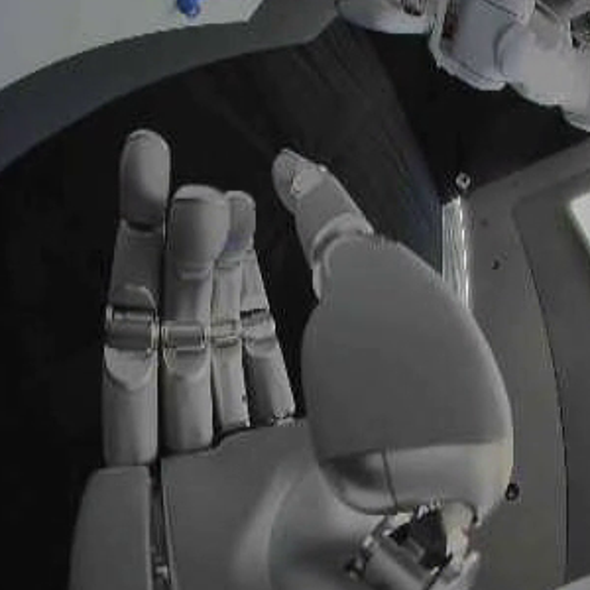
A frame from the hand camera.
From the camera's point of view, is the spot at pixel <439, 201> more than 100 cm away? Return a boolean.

True

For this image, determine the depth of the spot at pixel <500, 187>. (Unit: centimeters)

About 204 cm.

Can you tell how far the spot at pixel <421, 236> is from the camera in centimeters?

About 193 cm.

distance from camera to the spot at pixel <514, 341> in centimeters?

About 120 cm.

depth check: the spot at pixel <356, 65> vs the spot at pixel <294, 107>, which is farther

The spot at pixel <356, 65>.

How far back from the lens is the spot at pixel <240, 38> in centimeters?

About 36 cm.

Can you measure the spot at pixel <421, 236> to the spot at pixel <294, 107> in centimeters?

About 139 cm.

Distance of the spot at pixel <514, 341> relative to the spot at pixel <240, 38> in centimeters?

About 169 cm.

